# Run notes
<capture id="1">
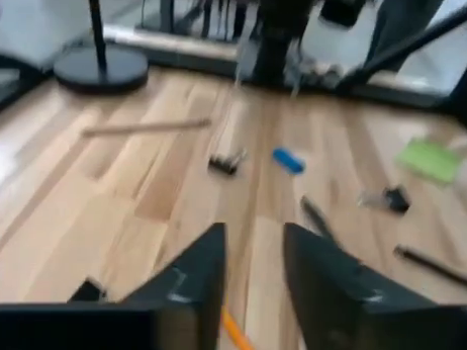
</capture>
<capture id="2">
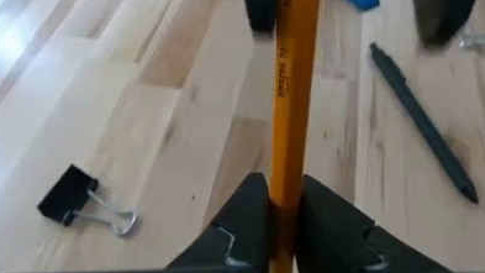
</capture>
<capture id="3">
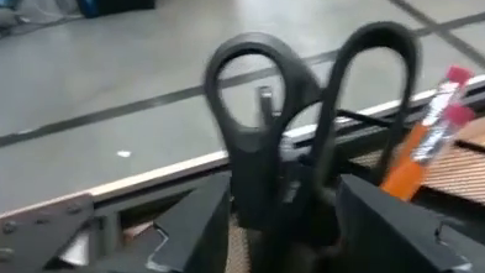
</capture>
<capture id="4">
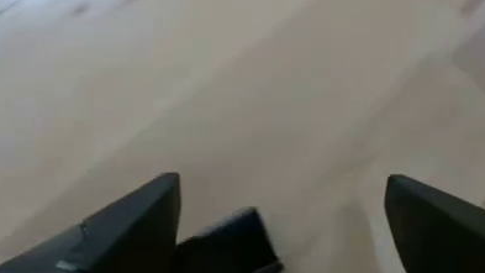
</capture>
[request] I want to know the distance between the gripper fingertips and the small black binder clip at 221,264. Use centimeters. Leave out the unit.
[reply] 2.6
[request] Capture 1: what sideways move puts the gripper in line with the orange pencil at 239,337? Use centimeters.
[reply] left 0.4
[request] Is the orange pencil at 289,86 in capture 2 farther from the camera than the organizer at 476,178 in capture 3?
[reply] no
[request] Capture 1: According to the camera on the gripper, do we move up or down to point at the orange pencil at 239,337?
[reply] down
